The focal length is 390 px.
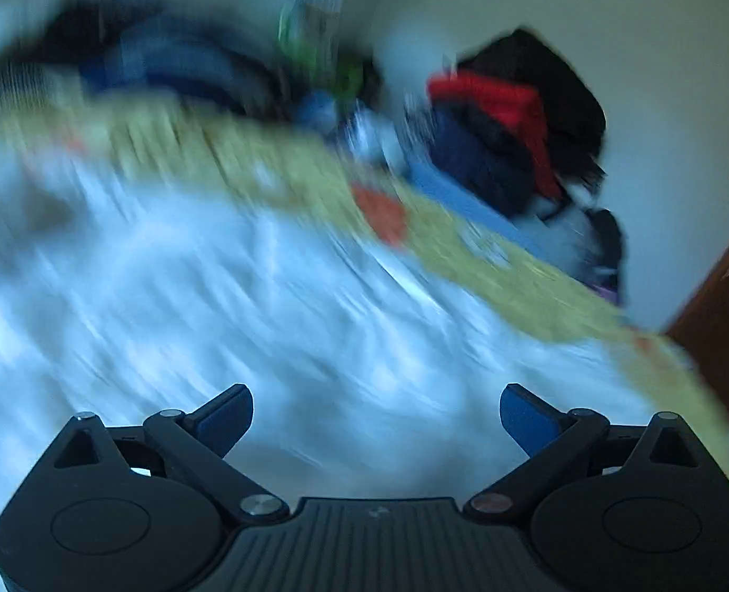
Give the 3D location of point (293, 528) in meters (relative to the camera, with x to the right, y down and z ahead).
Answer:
(-0.011, 0.036, 0.053)

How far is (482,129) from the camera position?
1.357 metres

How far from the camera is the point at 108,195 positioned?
0.765 feet

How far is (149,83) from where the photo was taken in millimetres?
436

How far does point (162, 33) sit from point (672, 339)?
2.522 m

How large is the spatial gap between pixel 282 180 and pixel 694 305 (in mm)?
2278

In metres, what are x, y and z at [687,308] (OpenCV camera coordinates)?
(1.797, 0.074, 1.654)

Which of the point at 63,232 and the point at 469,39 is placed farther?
the point at 469,39

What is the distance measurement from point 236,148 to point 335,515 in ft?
1.566

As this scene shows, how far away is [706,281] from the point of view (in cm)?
154.6

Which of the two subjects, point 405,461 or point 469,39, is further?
point 469,39

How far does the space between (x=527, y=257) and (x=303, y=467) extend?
58.5 centimetres

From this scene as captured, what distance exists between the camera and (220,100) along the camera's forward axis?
1.526 ft

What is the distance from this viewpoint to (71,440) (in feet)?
0.232

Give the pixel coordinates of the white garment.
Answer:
(223, 286)

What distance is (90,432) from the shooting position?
2.96 inches

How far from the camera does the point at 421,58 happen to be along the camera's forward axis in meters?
2.148

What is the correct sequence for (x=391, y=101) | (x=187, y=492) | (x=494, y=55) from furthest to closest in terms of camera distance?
(x=391, y=101)
(x=494, y=55)
(x=187, y=492)
